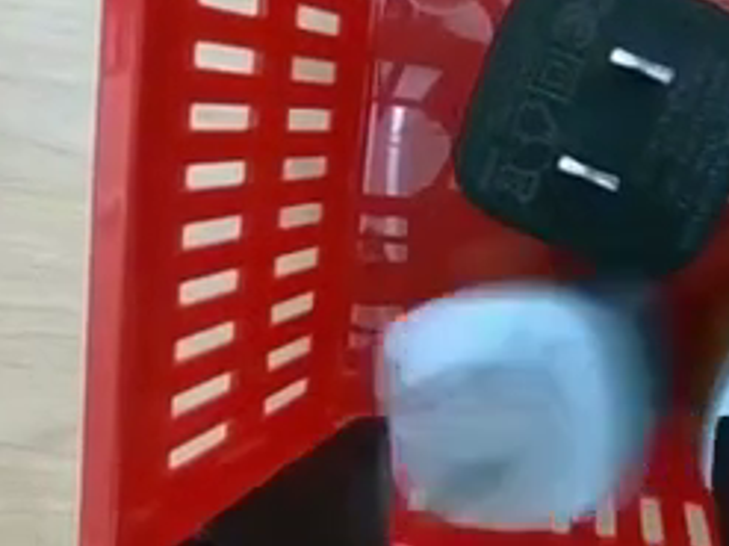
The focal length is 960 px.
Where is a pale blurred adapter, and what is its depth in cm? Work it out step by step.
Pixel: (520, 405)
Opposite edges: (509, 525), (521, 283)
Size in the image = √((521 - 509)² + (525 - 283)²) = 242 px
Actual size ≈ 2.8 cm
Distance from the camera = focal length · actual size / size in the image = 960 · 2.8 / 242 = 11.1 cm
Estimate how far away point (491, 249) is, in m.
0.154
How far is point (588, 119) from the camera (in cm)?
10.8
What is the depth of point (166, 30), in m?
0.101
